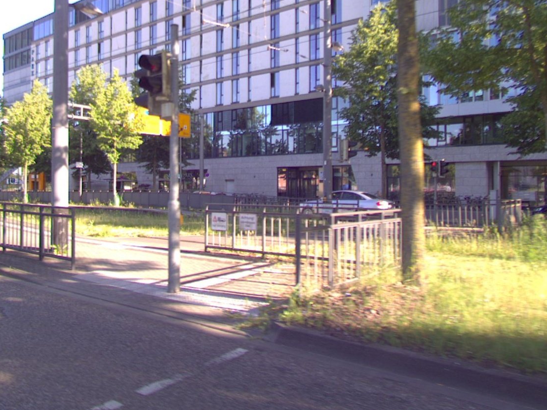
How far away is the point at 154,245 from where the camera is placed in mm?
10521

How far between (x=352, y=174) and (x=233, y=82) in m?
16.3

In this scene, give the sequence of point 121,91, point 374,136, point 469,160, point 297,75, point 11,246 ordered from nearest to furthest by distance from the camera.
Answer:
point 11,246 < point 121,91 < point 374,136 < point 469,160 < point 297,75

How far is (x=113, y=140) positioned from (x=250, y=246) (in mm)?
18435

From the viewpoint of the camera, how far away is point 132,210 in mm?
21322

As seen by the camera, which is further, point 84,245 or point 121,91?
point 121,91

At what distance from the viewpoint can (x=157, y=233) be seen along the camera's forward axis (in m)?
13.2

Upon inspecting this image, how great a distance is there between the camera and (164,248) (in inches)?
398

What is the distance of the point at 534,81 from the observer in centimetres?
2410

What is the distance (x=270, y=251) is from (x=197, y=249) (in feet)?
5.43

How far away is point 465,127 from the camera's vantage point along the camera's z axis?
40114 mm

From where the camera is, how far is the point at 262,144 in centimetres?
5121

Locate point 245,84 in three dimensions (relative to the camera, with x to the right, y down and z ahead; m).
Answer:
(-3.07, -12.44, 51.68)

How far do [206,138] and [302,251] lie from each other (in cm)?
3566

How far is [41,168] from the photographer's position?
51.9 meters

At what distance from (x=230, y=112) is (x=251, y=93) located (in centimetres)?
335

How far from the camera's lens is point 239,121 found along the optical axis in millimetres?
52451

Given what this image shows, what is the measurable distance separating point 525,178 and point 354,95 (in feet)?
67.0

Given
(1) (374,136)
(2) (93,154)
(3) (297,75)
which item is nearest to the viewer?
(1) (374,136)

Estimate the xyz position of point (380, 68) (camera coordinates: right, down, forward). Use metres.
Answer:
(5.65, -7.13, 26.97)

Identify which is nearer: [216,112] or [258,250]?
[258,250]

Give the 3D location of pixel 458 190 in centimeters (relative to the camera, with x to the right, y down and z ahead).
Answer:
(1699, -139, 4844)
